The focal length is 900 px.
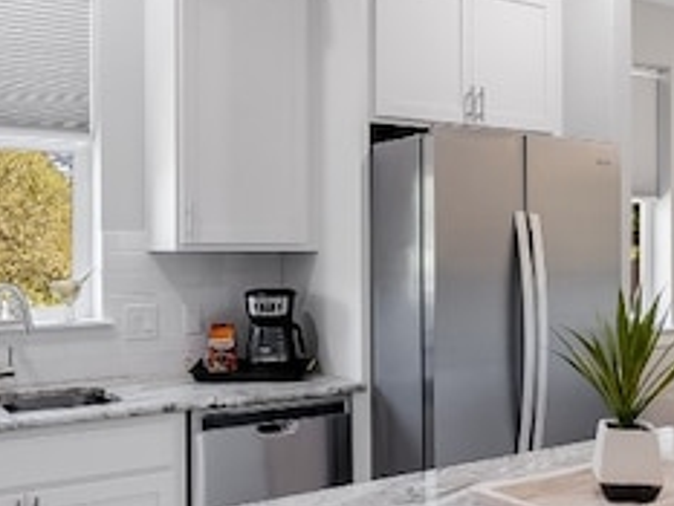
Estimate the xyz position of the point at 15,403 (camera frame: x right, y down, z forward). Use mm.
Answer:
(-1061, 500, 2979)

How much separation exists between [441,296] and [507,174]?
52 cm

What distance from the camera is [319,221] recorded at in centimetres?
355

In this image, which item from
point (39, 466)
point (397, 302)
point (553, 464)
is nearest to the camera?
point (553, 464)

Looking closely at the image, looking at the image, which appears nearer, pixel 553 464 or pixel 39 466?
pixel 553 464

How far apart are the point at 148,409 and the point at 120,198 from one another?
0.97m

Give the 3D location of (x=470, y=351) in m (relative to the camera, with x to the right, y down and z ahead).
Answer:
(0.46, 0.35, 3.13)

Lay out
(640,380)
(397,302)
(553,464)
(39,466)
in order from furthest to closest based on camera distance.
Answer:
(397,302) > (39,466) > (553,464) > (640,380)

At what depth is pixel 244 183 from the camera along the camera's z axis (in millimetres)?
3407

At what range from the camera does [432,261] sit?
3.06 metres

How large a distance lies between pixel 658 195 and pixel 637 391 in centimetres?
415

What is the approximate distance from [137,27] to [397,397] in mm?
1712

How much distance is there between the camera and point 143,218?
3.48 m

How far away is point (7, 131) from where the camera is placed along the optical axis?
329cm

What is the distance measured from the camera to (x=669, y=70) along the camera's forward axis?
5396 millimetres

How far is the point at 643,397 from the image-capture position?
1.60 m

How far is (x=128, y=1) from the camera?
3.46 m

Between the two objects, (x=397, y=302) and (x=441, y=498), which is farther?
(x=397, y=302)

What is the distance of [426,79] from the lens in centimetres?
347

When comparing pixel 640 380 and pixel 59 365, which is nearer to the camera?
pixel 640 380

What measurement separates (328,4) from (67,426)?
1.87 m

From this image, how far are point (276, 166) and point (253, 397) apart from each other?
3.08 ft

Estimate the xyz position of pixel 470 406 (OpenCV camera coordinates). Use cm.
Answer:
(46, 54, 314)
